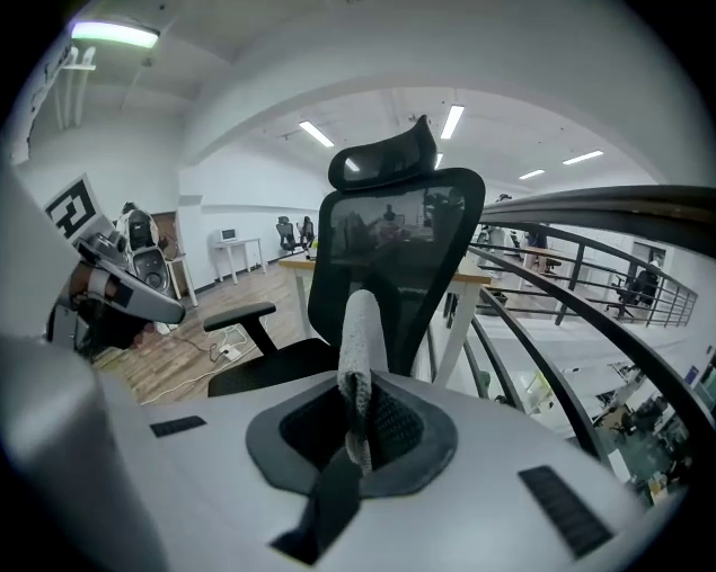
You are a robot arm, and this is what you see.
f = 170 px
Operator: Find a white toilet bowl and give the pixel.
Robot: not in view
Operator: If I'm looking through this camera, how far away is the backrest at pixel (391, 257)? (in mm) Roughly is fine. Number only.
Robot: 382
Operator: I'd like the distance from the camera to the spot at pixel (307, 320). (in mm) Roughly is fine. Number only.
Robot: 833
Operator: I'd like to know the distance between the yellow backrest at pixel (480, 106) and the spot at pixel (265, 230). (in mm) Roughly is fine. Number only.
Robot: yellow backrest not visible
